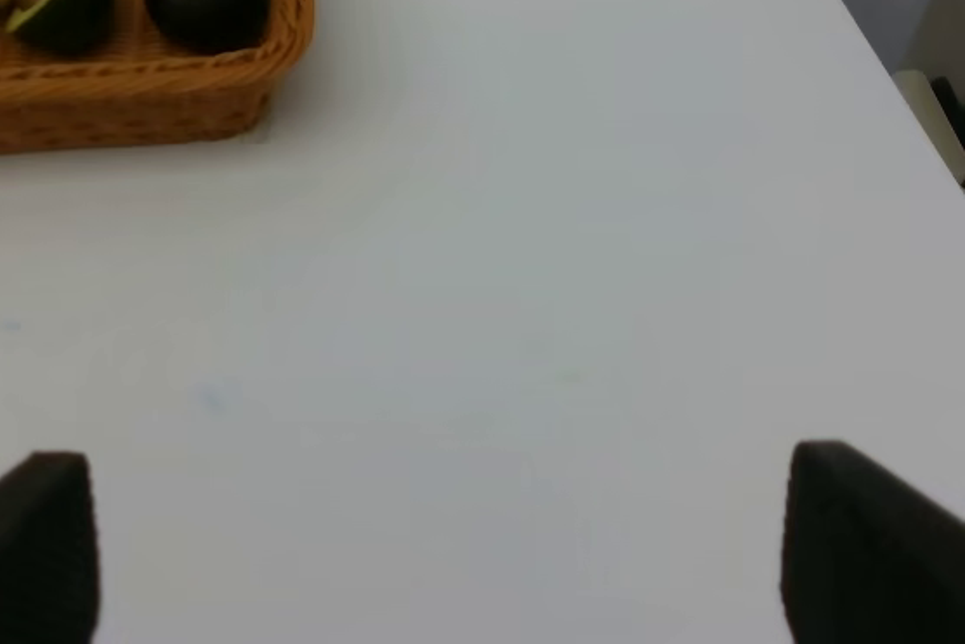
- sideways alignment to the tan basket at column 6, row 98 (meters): left by 0.18
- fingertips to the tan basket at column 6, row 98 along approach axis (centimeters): 37
